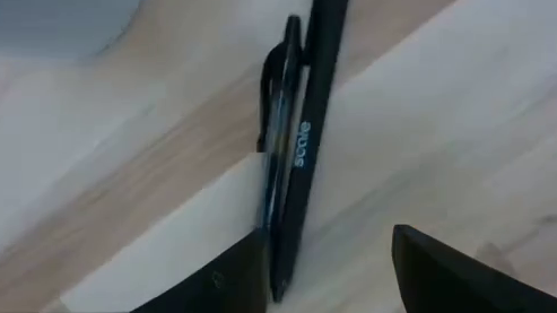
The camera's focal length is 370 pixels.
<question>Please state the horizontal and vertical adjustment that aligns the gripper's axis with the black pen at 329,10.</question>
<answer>right by 3mm, then up by 68mm</answer>
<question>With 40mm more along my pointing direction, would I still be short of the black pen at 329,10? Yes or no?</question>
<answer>yes</answer>
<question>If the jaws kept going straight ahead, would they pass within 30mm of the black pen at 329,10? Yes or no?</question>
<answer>no</answer>
